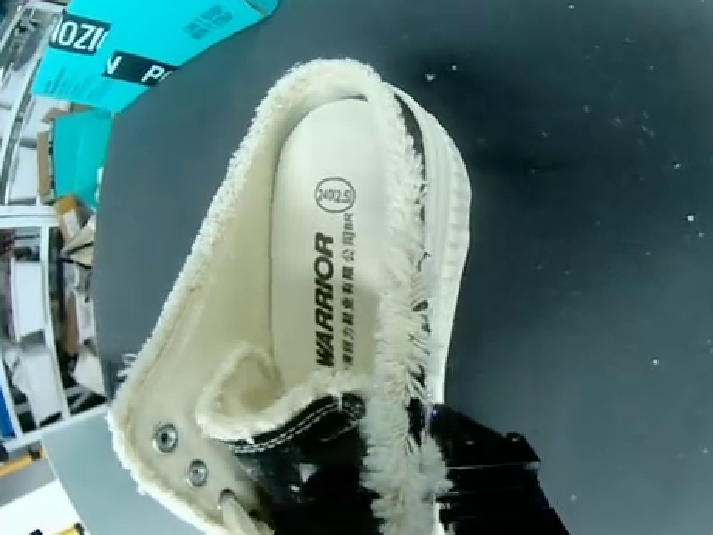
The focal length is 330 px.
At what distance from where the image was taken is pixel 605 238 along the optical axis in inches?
4.32

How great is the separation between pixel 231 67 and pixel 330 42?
9.2 centimetres

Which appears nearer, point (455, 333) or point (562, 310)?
point (562, 310)

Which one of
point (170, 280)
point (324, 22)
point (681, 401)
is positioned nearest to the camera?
point (681, 401)

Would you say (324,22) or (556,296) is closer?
(556,296)

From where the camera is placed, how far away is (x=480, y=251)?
0.442 feet

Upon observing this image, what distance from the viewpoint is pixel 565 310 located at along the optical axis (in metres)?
0.118

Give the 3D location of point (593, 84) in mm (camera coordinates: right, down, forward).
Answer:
(106, -92, 107)

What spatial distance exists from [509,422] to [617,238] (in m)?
0.099

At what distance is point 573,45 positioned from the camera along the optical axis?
0.360 feet

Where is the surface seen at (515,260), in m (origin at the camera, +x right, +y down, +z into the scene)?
(0.067, -0.004, 0.128)

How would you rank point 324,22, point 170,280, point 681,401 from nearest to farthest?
point 681,401 → point 324,22 → point 170,280

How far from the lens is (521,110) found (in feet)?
0.408

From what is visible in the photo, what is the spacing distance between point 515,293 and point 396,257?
79mm

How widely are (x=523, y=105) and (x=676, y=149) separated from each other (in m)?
0.080

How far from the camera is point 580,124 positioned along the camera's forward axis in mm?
112

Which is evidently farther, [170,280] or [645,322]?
[170,280]

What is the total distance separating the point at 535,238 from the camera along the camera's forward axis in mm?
124

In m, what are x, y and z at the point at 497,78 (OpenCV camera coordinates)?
(0.063, -0.094, 0.128)

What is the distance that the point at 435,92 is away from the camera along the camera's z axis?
14.2 cm

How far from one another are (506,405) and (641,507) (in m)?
0.117

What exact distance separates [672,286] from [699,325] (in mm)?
27

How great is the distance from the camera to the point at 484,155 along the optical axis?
0.133 meters
